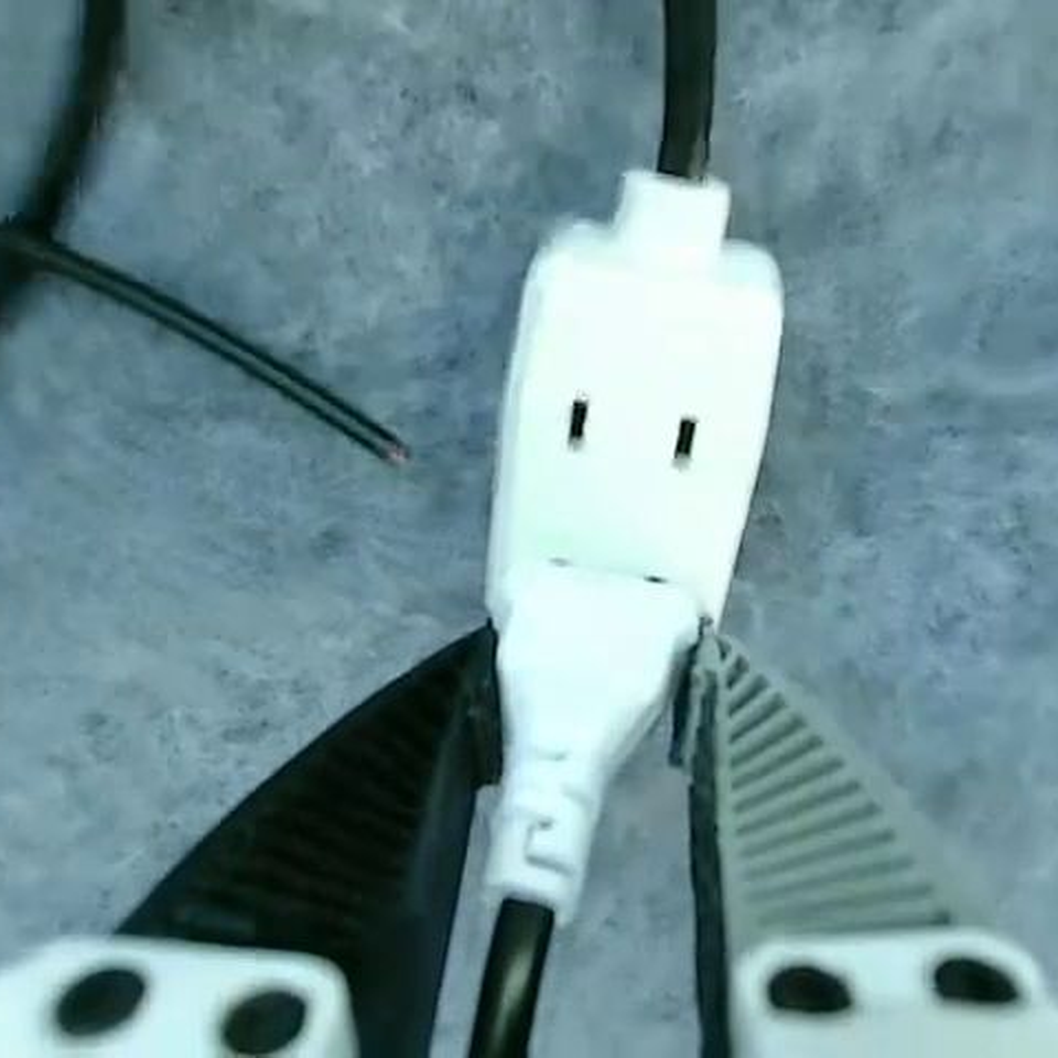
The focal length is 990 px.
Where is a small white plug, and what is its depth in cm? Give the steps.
Position in the image: (596, 644)
Edges: (492, 894), (621, 578)
Apparent span = √((621 - 492)² + (894 - 578)²) = 341 px
Physical span ≈ 4.0 cm
Distance = focal length × physical span / apparent span = 990 × 4.0 / 341 = 11.6 cm
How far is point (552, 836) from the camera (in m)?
0.112
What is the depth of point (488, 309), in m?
0.127
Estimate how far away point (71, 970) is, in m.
0.074
